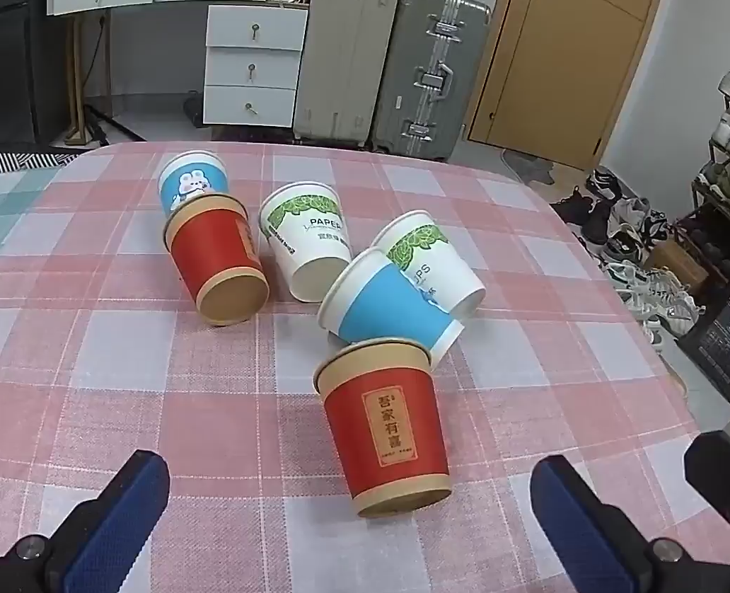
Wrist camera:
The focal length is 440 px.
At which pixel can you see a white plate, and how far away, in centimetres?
not in frame
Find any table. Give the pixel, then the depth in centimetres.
(6,338), 27.2 centimeters
